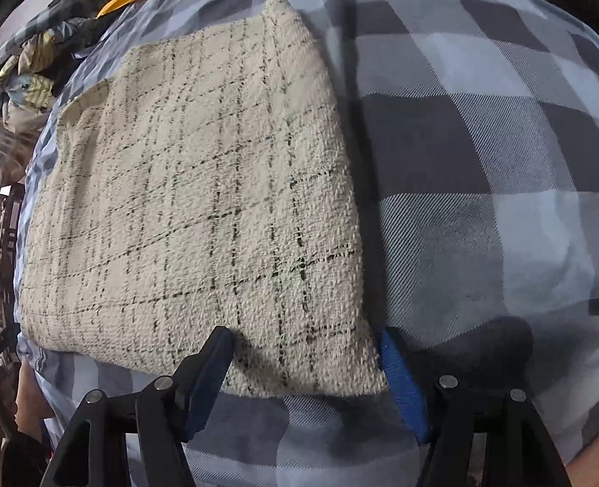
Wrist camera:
[request] depth of the bedspread at (494,188)
A rough figure will do.
[reply] 9cm
[request] At what distance from the camera does the point at (301,177) appear? A rough figure will do.
[reply] 11cm
[request] When you look at this picture and think about how far things are from the camera, which would you say is nearer, the point at (148,89) or the point at (404,160)?
[reply] the point at (404,160)
[request] Give an estimate of the distance between the bedspread at (494,188) and the point at (177,181). A rough figure will do.
[reply] 17cm
[request] Of the point at (390,429) and the point at (203,455), which has the smaller depth?
[reply] the point at (390,429)
[request] how far away is the point at (119,205) from the camera in this shot
A rough figure will do.
[reply] 16cm
[request] If I'm looking through this camera, how far away is the point at (177,181)? A rough figure will do.
[reply] 14cm
